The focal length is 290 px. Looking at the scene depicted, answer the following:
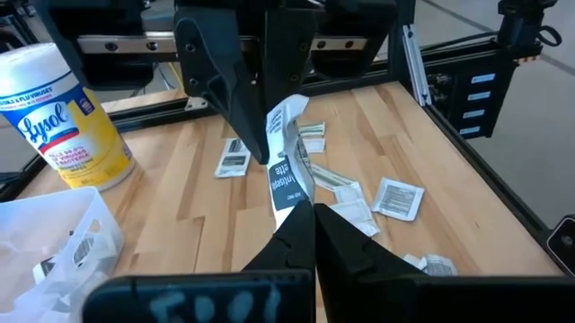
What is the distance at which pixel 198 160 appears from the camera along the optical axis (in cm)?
49.4

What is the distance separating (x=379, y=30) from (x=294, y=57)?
65mm

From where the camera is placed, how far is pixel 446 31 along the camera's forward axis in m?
2.907

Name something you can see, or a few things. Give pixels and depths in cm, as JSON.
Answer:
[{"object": "packet", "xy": [287, 170], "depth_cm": 12.0}]

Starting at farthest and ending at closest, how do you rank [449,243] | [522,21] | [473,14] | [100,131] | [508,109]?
[473,14], [508,109], [522,21], [100,131], [449,243]

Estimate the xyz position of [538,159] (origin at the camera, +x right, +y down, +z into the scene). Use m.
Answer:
(1.292, -0.025, 1.495)

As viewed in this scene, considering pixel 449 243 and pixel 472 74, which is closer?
pixel 449 243

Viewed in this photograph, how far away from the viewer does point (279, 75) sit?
6.29 inches

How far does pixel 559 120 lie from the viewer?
169.2cm

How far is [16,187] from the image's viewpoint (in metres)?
0.504

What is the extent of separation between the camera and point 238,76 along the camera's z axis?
0.469 feet

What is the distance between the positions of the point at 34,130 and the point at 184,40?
0.379 m

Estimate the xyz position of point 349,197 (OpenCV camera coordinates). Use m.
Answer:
(0.076, 0.043, 0.373)

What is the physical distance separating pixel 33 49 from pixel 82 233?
0.262 meters

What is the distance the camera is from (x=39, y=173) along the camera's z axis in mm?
545

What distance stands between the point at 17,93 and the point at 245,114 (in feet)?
1.296

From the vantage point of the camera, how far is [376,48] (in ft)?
0.644

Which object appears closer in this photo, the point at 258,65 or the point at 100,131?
the point at 258,65
